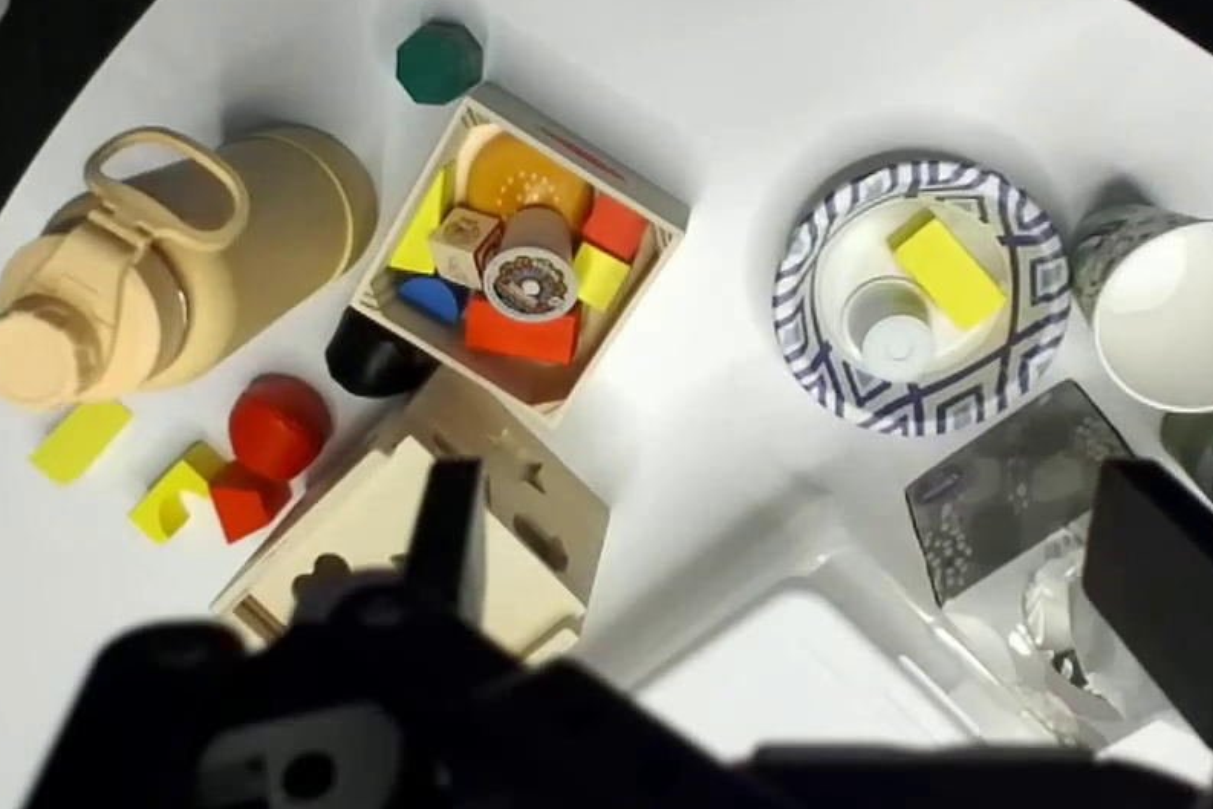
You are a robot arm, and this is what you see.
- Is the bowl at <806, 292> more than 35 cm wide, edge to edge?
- no
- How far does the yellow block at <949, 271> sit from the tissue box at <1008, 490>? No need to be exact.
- about 12 cm
